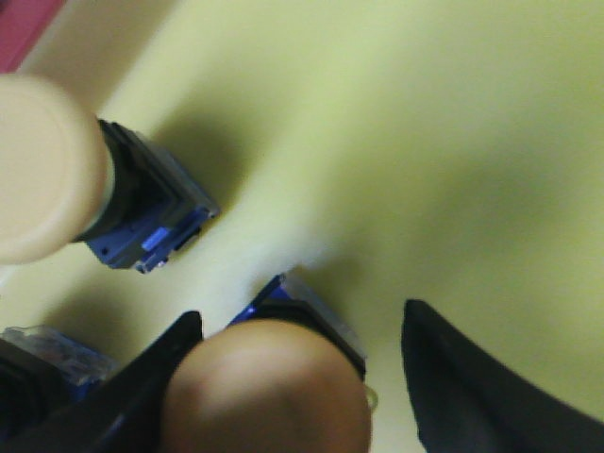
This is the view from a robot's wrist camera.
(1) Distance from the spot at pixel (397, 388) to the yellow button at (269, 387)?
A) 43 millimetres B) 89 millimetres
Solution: B)
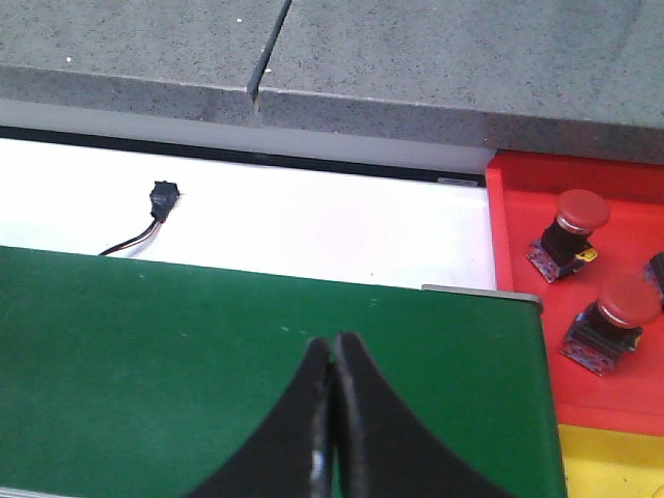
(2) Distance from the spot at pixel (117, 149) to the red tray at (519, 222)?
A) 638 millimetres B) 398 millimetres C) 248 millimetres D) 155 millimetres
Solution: B)
